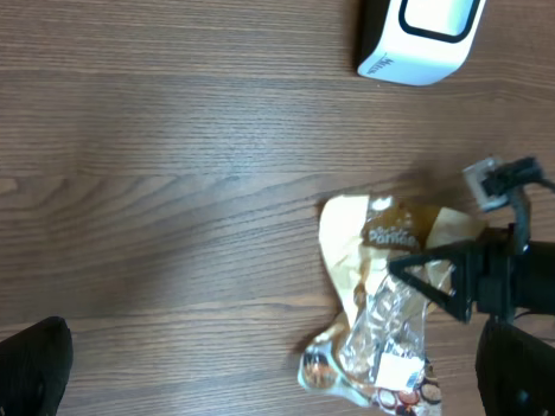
Which side would I find the white scanner on relative to my fingers, left or right?

Right.

how far do I still have to push forward to be even with the white scanner
Report lengths in cm. No need to be exact.

29 cm.

